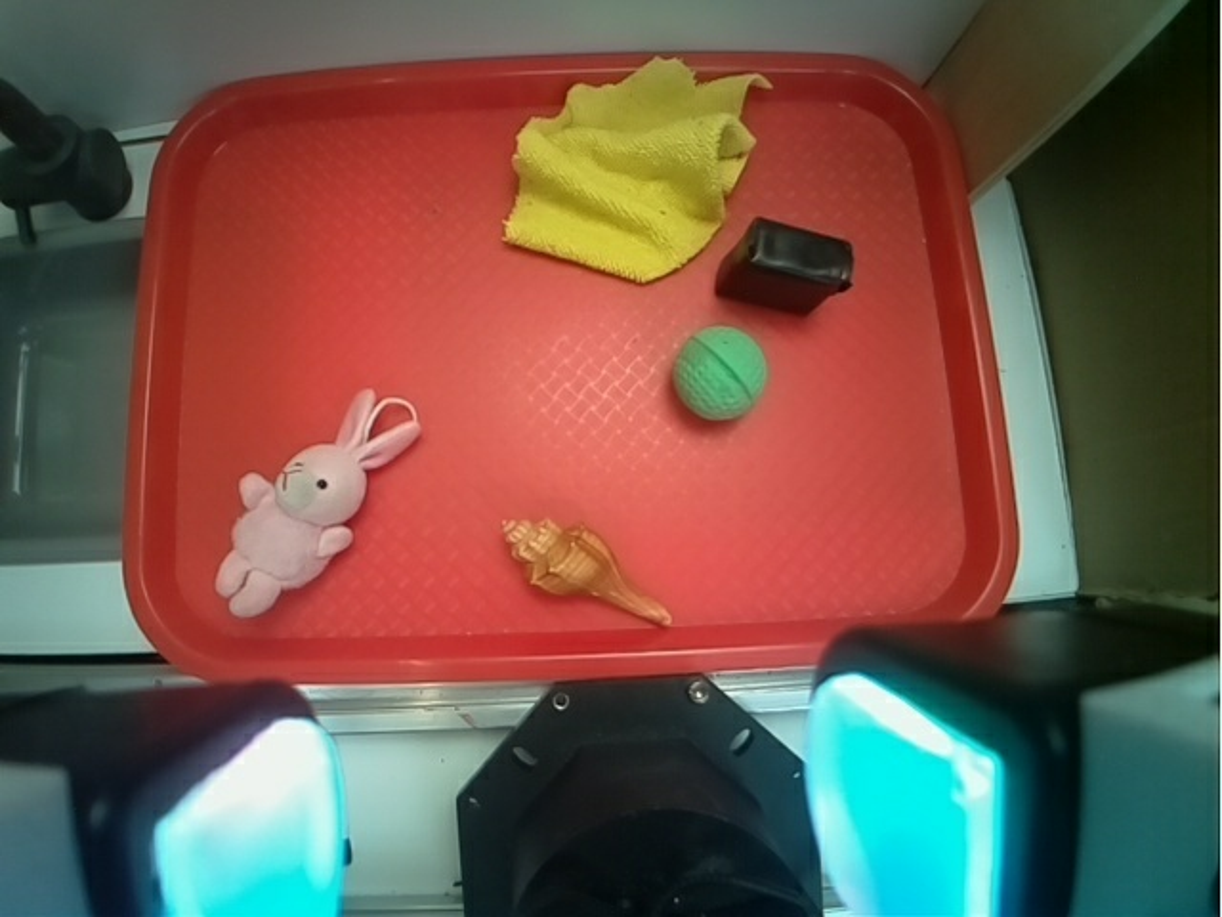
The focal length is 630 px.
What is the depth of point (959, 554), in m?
0.295
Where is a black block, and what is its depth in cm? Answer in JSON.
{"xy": [783, 264], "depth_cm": 27.7}
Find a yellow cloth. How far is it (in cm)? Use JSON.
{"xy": [631, 174], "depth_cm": 30.5}
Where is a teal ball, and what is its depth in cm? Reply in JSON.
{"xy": [720, 373], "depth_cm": 27.2}
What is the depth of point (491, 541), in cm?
29.2
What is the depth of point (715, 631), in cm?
28.5
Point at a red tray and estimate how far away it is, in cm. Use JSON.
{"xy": [191, 230], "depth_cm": 30.2}
